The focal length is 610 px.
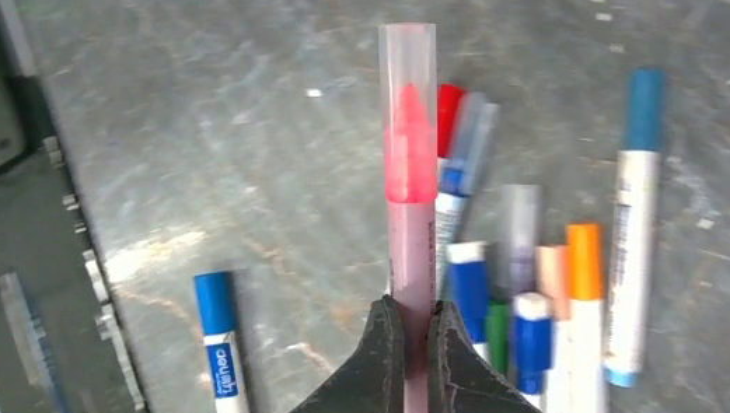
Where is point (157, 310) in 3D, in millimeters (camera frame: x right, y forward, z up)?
(-112, 340, -57)

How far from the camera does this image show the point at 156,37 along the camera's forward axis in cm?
33.2

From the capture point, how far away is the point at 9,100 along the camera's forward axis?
36.7cm

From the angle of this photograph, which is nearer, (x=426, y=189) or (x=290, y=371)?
(x=426, y=189)

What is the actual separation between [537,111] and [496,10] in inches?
1.79

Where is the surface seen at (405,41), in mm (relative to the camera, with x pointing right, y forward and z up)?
(10, 143, 38)

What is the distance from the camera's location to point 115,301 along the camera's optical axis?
0.354m

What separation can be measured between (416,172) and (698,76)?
149 millimetres

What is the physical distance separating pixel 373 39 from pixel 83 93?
17.8 centimetres

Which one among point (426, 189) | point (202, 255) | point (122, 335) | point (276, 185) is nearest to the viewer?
point (426, 189)

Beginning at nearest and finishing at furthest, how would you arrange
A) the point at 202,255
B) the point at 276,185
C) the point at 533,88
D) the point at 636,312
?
the point at 636,312 < the point at 533,88 < the point at 276,185 < the point at 202,255

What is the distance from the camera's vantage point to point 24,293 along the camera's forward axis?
0.381 meters

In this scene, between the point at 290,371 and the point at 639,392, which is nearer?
the point at 639,392

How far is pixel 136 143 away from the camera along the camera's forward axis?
0.341 m

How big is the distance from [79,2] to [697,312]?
1.144ft

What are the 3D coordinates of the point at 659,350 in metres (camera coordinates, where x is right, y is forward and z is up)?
(0.117, 0.228, -0.057)

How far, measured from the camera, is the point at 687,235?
0.730 feet

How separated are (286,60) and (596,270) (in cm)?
17.3

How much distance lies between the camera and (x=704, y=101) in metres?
0.219

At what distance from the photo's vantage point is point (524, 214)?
243mm

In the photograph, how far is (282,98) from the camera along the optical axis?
0.984ft

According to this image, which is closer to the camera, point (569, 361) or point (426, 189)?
point (426, 189)

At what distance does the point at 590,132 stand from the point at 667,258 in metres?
0.058
